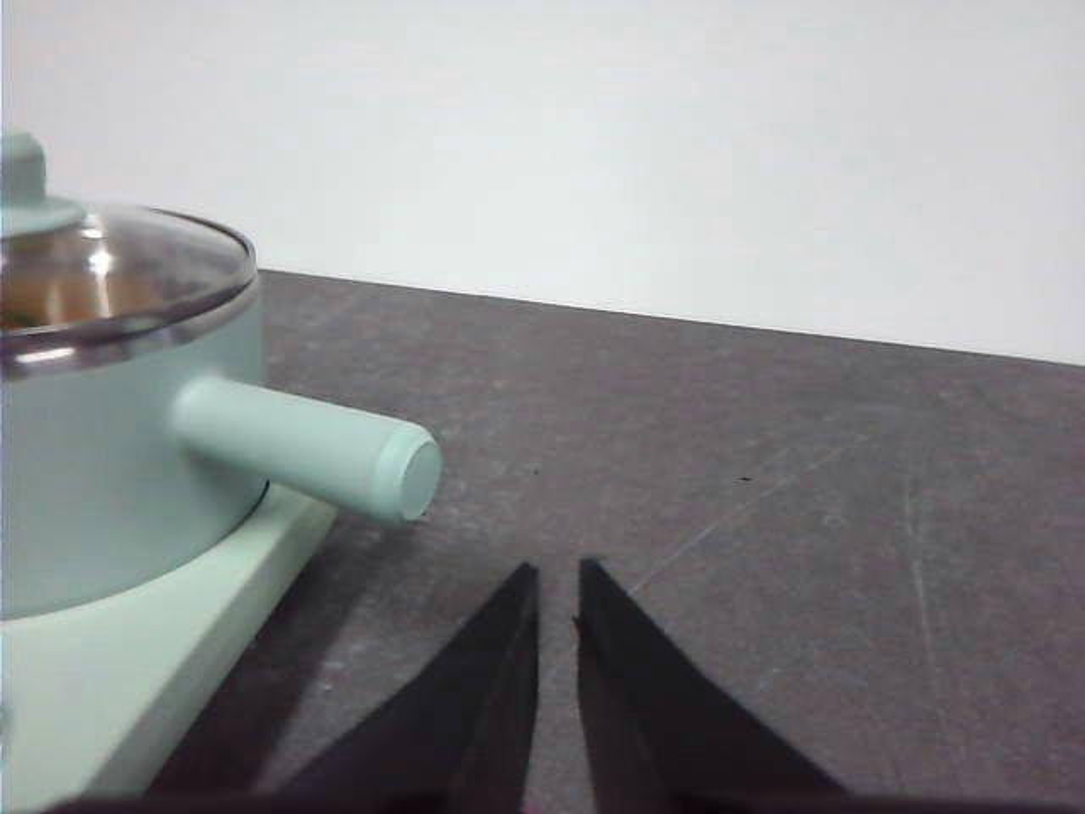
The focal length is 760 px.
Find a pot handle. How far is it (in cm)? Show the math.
Location: (363, 462)
Opposite edges: (178, 399), (434, 484)
Apparent size = sqrt((434 - 178)**2 + (484 - 399)**2) = 270 px
True size ~ 8.6 cm
Depth = focal length * true size / apparent size = 760 * 8.6 / 270 = 24.2 cm
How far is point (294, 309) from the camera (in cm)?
66.7
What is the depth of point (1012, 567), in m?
0.41
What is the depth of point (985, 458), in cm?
51.7
